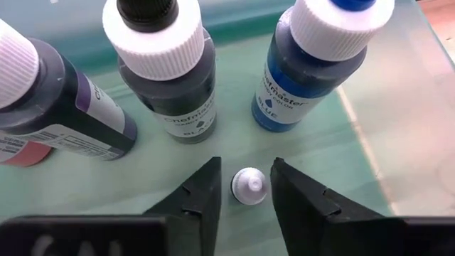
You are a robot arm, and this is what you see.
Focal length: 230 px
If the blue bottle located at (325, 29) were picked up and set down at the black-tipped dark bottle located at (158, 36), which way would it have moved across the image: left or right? left
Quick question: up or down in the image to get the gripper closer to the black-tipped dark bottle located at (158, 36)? up
